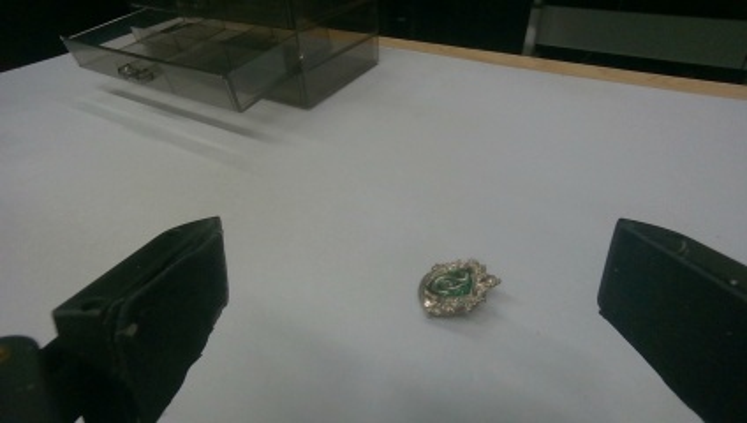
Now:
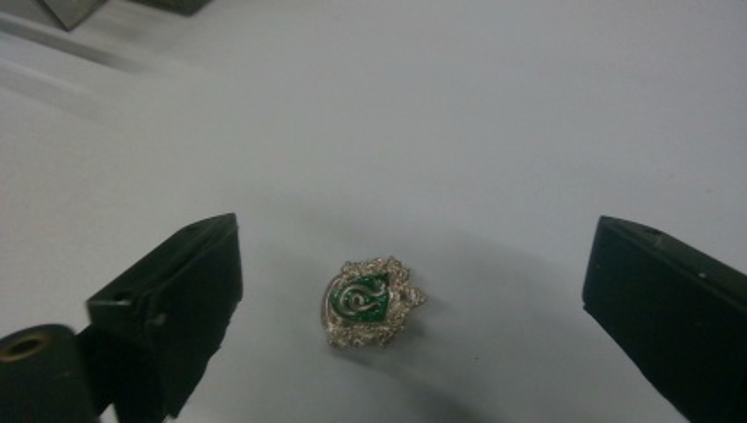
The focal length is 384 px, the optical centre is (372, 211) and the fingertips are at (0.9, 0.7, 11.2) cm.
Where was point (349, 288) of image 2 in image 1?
[440, 277]
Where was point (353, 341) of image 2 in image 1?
[446, 309]
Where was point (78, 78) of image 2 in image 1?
[233, 145]
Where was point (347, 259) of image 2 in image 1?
[436, 263]
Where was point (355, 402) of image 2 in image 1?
[446, 355]
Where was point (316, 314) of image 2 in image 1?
[414, 297]
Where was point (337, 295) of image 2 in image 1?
[430, 282]
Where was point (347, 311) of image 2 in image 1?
[440, 290]
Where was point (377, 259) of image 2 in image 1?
[460, 260]
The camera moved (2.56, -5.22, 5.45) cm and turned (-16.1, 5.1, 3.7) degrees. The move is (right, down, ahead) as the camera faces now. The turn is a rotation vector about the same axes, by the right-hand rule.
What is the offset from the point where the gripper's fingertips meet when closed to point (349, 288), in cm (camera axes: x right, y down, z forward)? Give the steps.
Match in image 1: (440, 277)
Lens distortion: small
With the camera's turn undone = (440, 277) rotated by (16.1, -5.1, -3.7) degrees = (405, 165)
Shift in y = 165 - 288 = -123 px
Pixels from centre = 165 - 211 = -46 px
Depth = (focal length * move down - pixels from centre * move ahead) / shift = (384 * (-5.22) - (-46) * 5.45) / (-123) = (-2004.48 - (-250.7)) / (-123) = -1753.78 / (-123) = 14.3 cm
Right of the camera = (x - centre x) * depth / focal length = (349 - 372) * 14.3 / 384 = -0.9 cm
Down from the camera = (y - centre y) * depth / focal length = (288 - 211) * 14.3 / 384 = 2.9 cm
Offset = (right, down, depth) - fingertips = (-0.9, 2.9, 14.3) - (0.9, 0.7, 11.2) = (-1.8, 2.2, 3.1) cm
Would closing now pinch that exact spot? no
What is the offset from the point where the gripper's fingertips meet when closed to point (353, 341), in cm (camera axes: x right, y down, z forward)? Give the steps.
Match in image 1: (446, 309)
Lens distortion: small
With the camera's turn undone = (446, 309) rotated by (16.1, -5.1, -3.7) degrees = (412, 195)
Shift in y = 195 - 341 = -146 px
Pixels from centre = 195 - 211 = -16 px
Depth = (focal length * move down - pixels from centre * move ahead) / shift = (384 * (-5.22) - (-16) * 5.45) / (-146) = (-2004.48 - (-87.2)) / (-146) = -1917.28 / (-146) = 13.1 cm
Right of the camera = (x - centre x) * depth / focal length = (353 - 372) * 13.1 / 384 = -0.6 cm
Down from the camera = (y - centre y) * depth / focal length = (341 - 211) * 13.1 / 384 = 4.4 cm
Offset = (right, down, depth) - fingertips = (-0.6, 4.4, 13.1) - (0.9, 0.7, 11.2) = (-1.5, 3.7, 1.9) cm
Would closing now pinch that exact spot? no
